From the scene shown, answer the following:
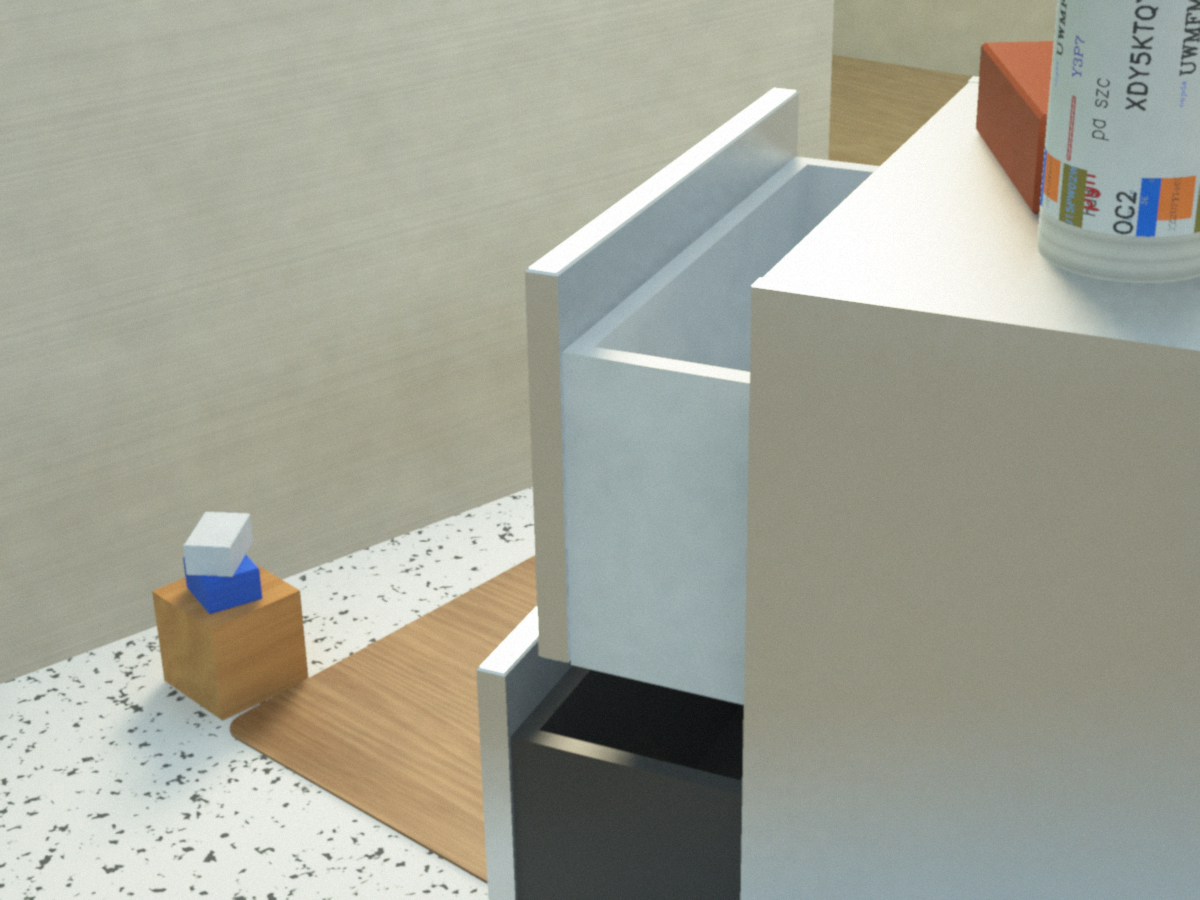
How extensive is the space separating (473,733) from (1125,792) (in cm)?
42.0

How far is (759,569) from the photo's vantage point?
0.641 metres

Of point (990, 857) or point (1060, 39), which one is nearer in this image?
point (1060, 39)

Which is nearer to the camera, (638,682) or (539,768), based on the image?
(539,768)

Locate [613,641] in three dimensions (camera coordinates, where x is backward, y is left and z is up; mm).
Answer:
(-696, -5, -68)

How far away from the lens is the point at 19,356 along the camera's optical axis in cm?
116.2

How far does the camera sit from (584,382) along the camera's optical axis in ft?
2.152

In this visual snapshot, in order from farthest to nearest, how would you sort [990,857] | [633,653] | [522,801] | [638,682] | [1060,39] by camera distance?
[638,682], [522,801], [633,653], [990,857], [1060,39]

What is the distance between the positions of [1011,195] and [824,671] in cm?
17.7

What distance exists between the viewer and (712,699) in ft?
3.035

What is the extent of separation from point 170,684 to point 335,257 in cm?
36.7

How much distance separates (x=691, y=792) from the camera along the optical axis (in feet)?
2.326

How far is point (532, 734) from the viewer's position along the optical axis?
736 millimetres

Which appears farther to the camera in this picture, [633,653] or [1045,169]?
[633,653]

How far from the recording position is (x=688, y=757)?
90.7 cm

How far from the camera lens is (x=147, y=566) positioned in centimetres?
126.9

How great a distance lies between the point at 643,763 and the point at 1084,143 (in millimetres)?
277

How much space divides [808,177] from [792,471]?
0.251 metres

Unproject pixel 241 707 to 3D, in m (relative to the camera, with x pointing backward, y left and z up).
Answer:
(-0.991, 0.182, -0.130)

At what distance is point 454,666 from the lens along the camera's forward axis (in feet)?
3.360

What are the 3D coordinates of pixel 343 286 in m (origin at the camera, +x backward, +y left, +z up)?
(-1.293, 0.169, 0.108)

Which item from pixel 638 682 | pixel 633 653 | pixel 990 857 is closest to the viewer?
pixel 990 857

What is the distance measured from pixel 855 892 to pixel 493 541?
0.505m
